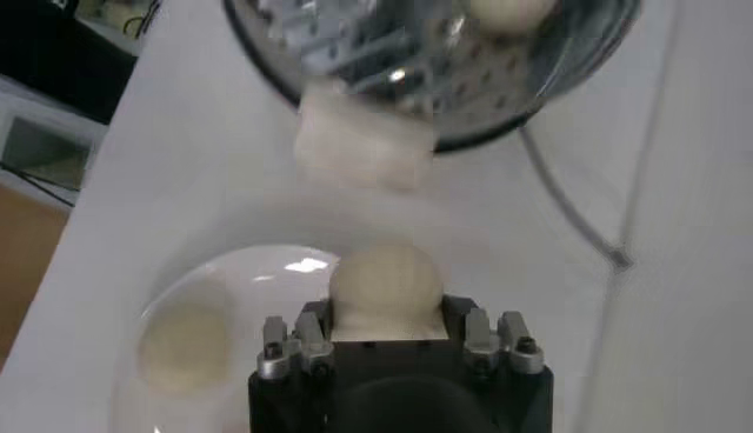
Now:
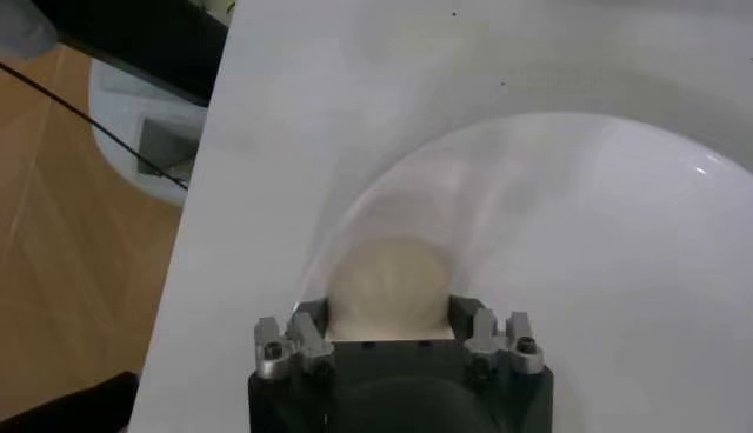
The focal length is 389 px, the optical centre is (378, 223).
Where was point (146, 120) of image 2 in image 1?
[16, 119]
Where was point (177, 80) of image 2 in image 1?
[59, 95]
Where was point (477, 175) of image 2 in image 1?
[254, 276]
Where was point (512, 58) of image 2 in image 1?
[294, 200]
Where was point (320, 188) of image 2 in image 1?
[156, 267]
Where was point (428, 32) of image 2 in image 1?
[245, 173]
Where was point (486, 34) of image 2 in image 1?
[281, 182]
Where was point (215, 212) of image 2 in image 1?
[74, 274]
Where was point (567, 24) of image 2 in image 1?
[330, 184]
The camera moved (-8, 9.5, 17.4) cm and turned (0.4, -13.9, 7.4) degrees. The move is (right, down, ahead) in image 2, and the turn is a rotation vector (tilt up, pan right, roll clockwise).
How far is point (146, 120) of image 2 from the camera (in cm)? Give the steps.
Same point in image 1: (16, 119)
Lens distortion: small
Corrected for the turn = (16, 119) rotated by (-0.4, 13.9, -7.4) degrees = (154, 173)
Parallax in y = 173 - 120 = 53 px
Pixels from centre = 173 - 223 = -50 px
Depth = (focal length * move down - pixels from centre * move ahead) / parallax = (389 * 9.5 - (-50) * 17.4) / 53 = (3695.5 - (-870)) / 53 = 4565.5 / 53 = 86.1 cm
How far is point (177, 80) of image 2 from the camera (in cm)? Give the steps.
Same point in image 1: (59, 95)
Lens distortion: small
Corrected for the turn = (59, 95) rotated by (-0.4, 13.9, -7.4) degrees = (182, 147)
Parallax in y = 147 - 80 = 67 px
Pixels from centre = 147 - 223 = -76 px
Depth = (focal length * move down - pixels from centre * move ahead) / parallax = (389 * 9.5 - (-76) * 17.4) / 67 = (3695.5 - (-1322.4)) / 67 = 5017.9 / 67 = 74.9 cm
